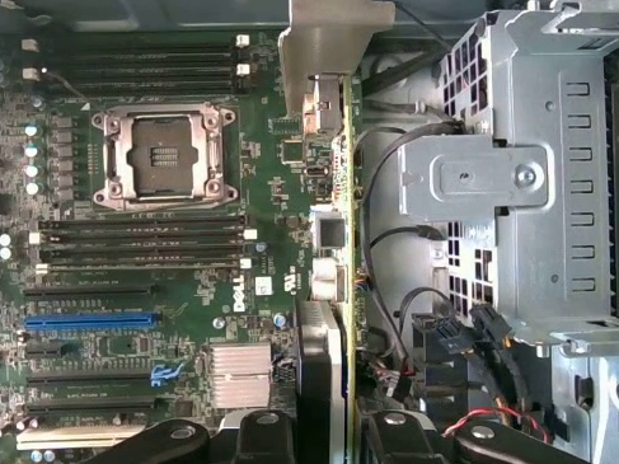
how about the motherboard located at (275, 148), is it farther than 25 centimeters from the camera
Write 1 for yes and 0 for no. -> 1
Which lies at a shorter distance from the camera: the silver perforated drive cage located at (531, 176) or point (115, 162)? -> the silver perforated drive cage located at (531, 176)
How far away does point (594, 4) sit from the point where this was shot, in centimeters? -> around 23.4 centimeters
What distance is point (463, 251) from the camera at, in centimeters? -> around 34.5 centimeters
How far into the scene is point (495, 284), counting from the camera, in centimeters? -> around 29.4 centimeters
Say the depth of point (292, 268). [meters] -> around 0.362 meters
